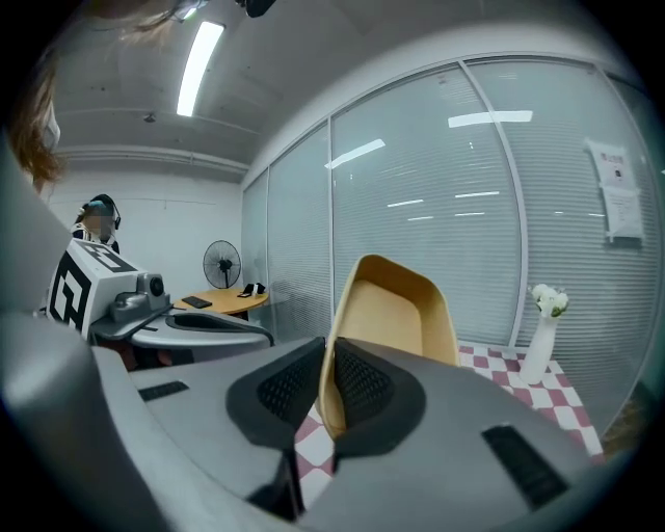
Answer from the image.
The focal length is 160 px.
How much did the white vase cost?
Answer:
Can't tell from the photo
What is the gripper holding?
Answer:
A tan, open container
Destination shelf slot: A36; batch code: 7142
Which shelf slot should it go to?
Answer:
It should go to shelf slot A36.
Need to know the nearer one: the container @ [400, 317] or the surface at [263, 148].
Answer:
Between the container @ [400, 317] and the surface at [263, 148], the one that comes first in depth is the container @ [400, 317].
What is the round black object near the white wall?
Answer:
A fan
